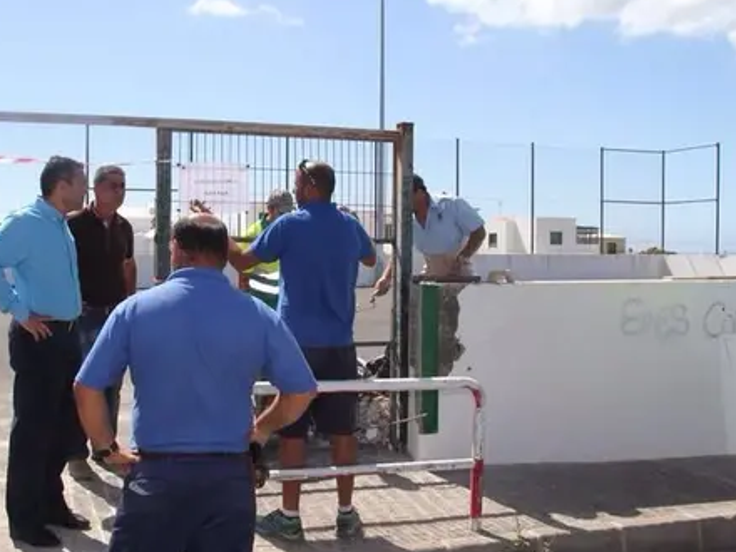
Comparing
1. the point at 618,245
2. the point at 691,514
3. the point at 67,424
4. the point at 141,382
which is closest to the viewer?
the point at 141,382

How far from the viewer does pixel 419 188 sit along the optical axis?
706cm

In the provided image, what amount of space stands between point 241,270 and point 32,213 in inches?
42.7

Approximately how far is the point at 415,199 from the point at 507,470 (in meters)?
2.01

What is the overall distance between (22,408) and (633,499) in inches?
146

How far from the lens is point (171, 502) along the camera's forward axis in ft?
9.42

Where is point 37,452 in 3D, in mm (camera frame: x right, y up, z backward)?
(-1630, -873, -4729)

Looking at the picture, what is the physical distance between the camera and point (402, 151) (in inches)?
268

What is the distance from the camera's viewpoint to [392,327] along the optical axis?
23.2ft

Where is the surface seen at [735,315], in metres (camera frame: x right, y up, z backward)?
(2.71, -0.29, -7.43)

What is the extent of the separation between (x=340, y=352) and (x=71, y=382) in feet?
4.62

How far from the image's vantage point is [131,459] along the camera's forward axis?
3047 mm

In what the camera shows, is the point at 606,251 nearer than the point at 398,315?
No

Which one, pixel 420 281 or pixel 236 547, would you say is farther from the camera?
pixel 420 281

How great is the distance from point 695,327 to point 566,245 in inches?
1090

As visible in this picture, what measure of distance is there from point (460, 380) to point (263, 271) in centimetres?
228

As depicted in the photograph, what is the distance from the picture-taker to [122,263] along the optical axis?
19.6ft

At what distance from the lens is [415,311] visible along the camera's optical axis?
6.74 metres

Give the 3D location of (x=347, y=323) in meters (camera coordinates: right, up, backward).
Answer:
(-0.11, -0.25, -5.16)

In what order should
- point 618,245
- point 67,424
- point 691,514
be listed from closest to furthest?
point 67,424, point 691,514, point 618,245

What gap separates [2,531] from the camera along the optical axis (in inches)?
194

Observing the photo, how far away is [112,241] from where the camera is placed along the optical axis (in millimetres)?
5897
